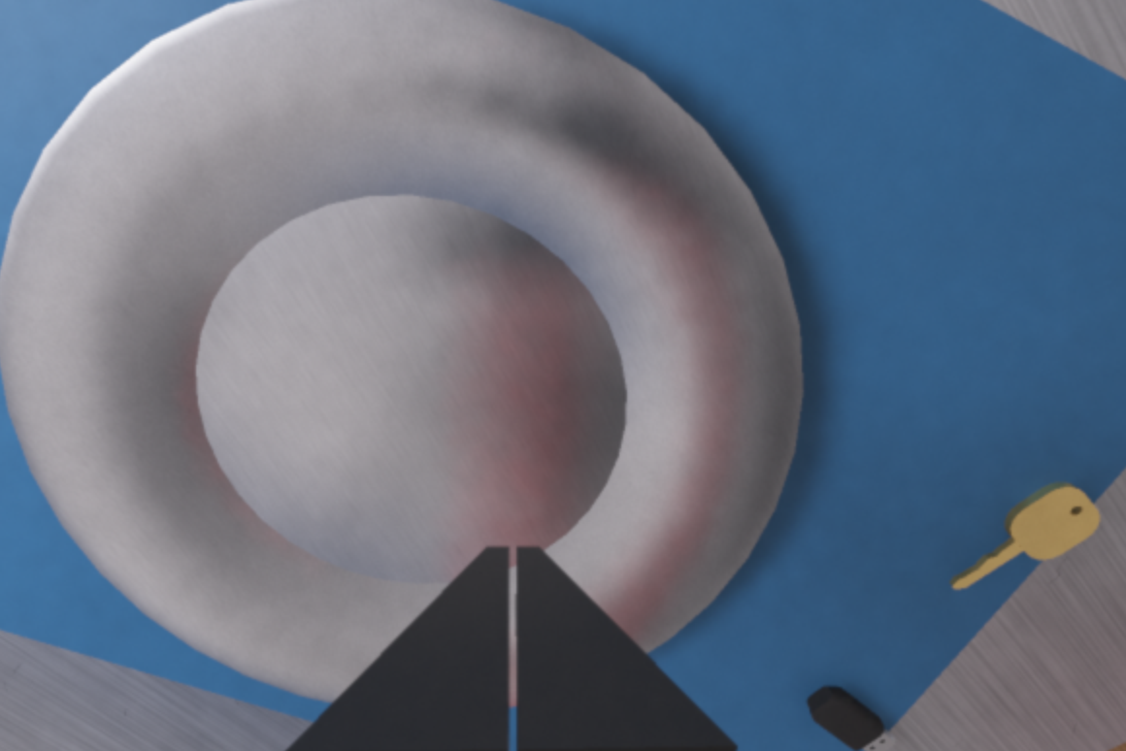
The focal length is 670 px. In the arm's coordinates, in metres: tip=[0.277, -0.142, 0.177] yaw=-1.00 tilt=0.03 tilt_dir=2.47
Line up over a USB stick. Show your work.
USB stick: pixel (849, 720)
Going straight down, the gripper lands at: (523, 346)
Offset right in the image ~ 0.133 m
Offset up in the image ~ -0.158 m
Image right, in the arm's axes = (cos(yaw), sin(yaw)) = (cos(-1.00), sin(-1.00)) = (0.540, -0.841)
Image up, in the arm's axes = (-sin(yaw), cos(yaw)) = (0.841, 0.540)
Move = offset right * image right + offset up * image up = 0.133 * (0.540, -0.841) + (-0.158) * (0.841, 0.540) = (-0.061, -0.197) m
New position = tip + move = (0.277, -0.142) + (-0.061, -0.197) = (0.216, -0.339) m
Length of the move = sqrt((-0.061)**2 + (-0.197)**2) = 0.206 m
Lined up to begin with (within 0.02 m)? 0.206 >= 0.02, so no
